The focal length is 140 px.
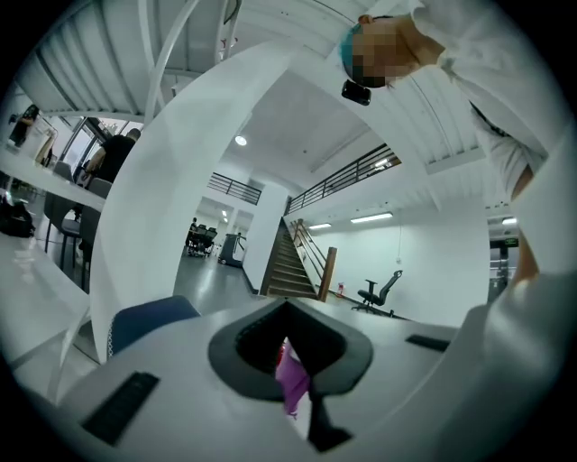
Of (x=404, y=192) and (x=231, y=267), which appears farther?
(x=231, y=267)

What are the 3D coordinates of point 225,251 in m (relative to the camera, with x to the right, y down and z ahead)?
(-1.952, 0.674, 4.090)

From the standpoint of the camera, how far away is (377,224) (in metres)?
3.158

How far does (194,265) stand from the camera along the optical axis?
8.863 ft

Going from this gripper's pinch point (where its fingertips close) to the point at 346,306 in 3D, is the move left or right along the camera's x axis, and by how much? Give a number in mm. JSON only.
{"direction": "right", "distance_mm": 1361}

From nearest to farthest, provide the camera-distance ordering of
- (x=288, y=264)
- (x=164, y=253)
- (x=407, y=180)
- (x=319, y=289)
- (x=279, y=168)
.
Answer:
(x=164, y=253) < (x=407, y=180) < (x=319, y=289) < (x=288, y=264) < (x=279, y=168)

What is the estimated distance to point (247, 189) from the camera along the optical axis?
591.8 cm

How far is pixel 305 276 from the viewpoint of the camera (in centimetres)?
320.1

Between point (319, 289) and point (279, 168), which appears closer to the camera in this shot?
point (319, 289)

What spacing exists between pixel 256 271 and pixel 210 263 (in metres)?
1.852

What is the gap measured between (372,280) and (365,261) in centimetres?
52.5

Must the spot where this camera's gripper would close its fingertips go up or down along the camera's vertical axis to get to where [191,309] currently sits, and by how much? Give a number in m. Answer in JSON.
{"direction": "down", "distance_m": 0.224}

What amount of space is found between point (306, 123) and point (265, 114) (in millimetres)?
1455

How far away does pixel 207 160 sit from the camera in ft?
1.484

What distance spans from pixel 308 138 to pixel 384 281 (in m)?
5.284

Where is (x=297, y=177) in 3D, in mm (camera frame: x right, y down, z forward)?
(517, -2506, 6150)

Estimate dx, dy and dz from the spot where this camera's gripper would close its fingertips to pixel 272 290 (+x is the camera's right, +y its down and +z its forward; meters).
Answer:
(-0.278, 1.080, 2.322)

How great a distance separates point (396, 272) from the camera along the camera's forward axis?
216.1cm

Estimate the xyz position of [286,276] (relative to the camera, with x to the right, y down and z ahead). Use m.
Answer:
(-0.017, 1.036, 2.932)

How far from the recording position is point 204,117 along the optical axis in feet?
1.062

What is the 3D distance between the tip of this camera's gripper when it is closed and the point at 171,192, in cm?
43.3

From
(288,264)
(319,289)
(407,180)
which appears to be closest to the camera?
(407,180)

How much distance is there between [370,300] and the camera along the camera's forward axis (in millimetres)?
2211

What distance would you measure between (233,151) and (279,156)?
2.180m

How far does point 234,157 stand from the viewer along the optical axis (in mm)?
5637

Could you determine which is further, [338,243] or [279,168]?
[279,168]

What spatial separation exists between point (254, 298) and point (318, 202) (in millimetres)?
3132
